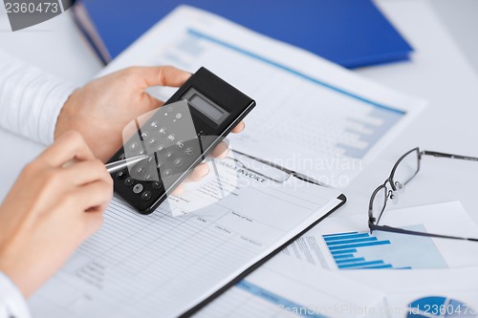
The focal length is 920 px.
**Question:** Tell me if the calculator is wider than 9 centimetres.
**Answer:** no

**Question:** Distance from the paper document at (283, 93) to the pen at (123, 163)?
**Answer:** 20.2 centimetres

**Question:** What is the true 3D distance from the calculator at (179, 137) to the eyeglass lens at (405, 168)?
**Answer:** 20.4 centimetres

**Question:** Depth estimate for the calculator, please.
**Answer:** 77.3 centimetres

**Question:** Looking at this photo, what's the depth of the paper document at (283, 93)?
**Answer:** 90.2 centimetres

